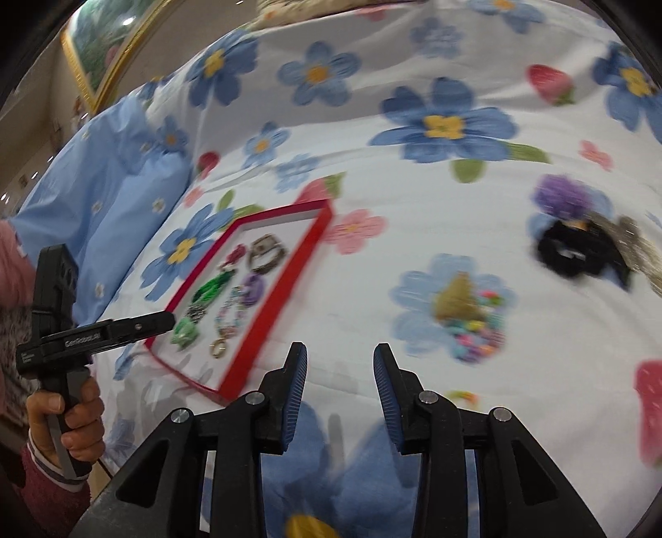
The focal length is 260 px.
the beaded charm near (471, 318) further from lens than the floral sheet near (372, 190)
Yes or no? no
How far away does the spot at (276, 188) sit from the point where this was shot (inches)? 20.0
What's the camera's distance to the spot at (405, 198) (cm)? 31.5
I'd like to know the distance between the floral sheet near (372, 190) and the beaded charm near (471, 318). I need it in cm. 24.1
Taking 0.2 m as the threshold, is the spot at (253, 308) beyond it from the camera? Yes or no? yes
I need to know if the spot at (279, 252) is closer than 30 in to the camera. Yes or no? yes
